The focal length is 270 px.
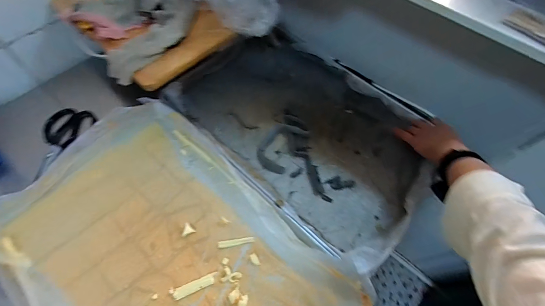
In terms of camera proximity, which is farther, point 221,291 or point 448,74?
point 448,74

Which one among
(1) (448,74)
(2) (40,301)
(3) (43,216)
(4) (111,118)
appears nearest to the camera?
(2) (40,301)

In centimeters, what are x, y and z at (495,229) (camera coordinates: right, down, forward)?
(23.3, 8.0, 27.8)

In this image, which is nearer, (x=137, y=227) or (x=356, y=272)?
(x=356, y=272)

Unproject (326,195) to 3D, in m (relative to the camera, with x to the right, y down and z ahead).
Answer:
(0.111, 0.088, 0.549)

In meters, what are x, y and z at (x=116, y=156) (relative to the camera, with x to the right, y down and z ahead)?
(-0.318, 0.007, 0.541)

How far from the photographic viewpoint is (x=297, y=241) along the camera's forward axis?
0.490m

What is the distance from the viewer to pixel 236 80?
2.241 feet

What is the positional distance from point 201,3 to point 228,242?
1.600 feet

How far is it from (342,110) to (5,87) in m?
0.779

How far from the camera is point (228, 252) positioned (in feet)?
1.586

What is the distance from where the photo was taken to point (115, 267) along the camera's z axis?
465 millimetres

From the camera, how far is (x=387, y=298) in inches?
45.19

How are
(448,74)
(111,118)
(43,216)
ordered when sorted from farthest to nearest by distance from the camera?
(448,74), (111,118), (43,216)

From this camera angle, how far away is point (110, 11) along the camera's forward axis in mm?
523

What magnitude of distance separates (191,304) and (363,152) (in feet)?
1.497

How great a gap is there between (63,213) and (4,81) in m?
0.356

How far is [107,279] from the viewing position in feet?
1.490

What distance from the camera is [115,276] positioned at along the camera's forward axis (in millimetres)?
458

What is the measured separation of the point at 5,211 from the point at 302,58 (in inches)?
27.71

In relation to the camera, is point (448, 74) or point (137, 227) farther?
point (448, 74)

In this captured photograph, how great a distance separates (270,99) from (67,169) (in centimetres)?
45.3

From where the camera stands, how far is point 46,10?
1.956 ft
